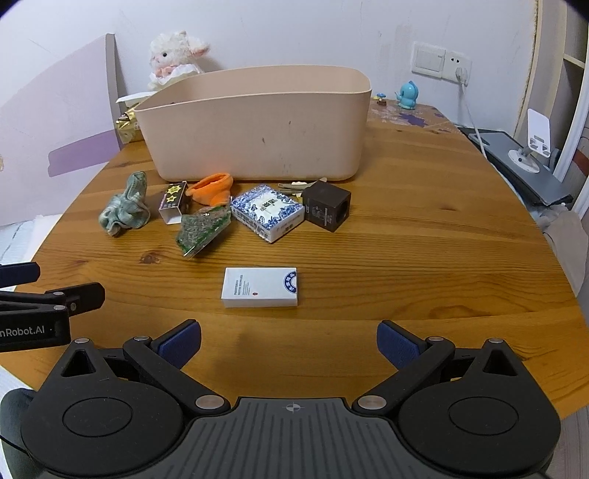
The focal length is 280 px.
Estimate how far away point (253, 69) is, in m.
0.370
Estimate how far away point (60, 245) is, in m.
0.284
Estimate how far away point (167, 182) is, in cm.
35.2
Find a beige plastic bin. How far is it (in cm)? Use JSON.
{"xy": [287, 122], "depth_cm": 25.4}
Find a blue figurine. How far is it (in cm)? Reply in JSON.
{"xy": [408, 97], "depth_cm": 52.0}
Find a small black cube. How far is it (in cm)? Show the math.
Position in the image: (326, 202)
Edge pixels: (301, 195), (348, 214)
Size in the image = sqrt((348 - 301)**2 + (214 - 195)**2) = 51 px
Actual size ~ 5.0 cm
Distance from the camera = focal length * actual size / size in the image = 280 * 5.0 / 51 = 27.5 cm
